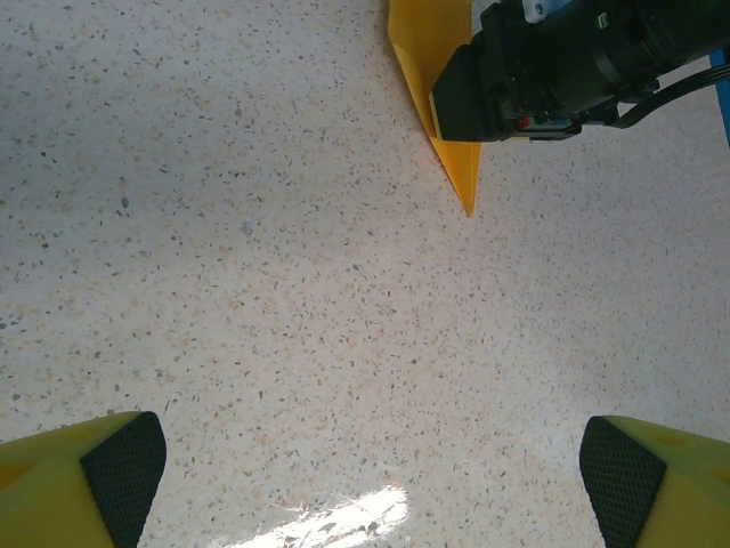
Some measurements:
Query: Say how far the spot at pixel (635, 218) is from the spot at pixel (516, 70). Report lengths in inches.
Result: approx 11.4 inches
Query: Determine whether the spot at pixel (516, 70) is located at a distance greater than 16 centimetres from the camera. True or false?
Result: true
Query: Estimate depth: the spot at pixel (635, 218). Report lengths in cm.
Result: Depth: 45.1 centimetres.
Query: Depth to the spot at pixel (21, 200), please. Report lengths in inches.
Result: Approximately 8.2 inches.
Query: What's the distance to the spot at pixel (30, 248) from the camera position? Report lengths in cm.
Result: Depth: 20.7 centimetres.
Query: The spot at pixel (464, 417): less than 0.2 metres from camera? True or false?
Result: false
